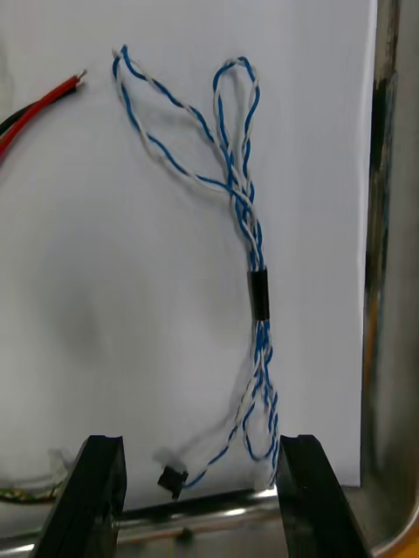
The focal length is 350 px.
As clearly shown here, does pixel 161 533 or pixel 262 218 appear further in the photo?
pixel 161 533

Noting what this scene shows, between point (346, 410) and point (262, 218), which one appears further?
point (346, 410)

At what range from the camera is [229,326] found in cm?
12.9

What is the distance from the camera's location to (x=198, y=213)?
0.114 meters

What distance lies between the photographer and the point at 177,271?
120 millimetres

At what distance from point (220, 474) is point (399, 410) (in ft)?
0.263

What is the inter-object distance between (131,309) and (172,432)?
0.189 ft

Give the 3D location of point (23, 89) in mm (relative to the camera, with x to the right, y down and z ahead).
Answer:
(-51, -54, 97)

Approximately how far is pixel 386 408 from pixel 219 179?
11.1 cm

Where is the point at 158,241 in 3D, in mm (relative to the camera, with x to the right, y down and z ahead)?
(-15, -12, 116)

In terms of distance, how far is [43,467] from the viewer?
0.140 m

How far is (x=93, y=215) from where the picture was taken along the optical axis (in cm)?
11.0

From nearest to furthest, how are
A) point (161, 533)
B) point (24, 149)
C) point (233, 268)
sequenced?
1. point (24, 149)
2. point (233, 268)
3. point (161, 533)

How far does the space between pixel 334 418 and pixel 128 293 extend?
0.341 ft

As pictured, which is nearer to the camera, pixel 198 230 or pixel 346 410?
pixel 198 230

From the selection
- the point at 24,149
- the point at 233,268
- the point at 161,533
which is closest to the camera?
the point at 24,149

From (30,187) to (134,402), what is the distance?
3.41 inches

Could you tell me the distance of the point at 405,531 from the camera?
13.5 cm

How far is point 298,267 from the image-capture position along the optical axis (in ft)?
0.409

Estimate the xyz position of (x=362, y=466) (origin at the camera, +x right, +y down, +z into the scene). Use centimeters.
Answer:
(7.2, 8.4, 15.2)

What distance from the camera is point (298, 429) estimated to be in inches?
5.86

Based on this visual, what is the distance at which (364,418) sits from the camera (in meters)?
0.146

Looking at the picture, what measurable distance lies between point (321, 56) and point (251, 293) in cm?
7.8
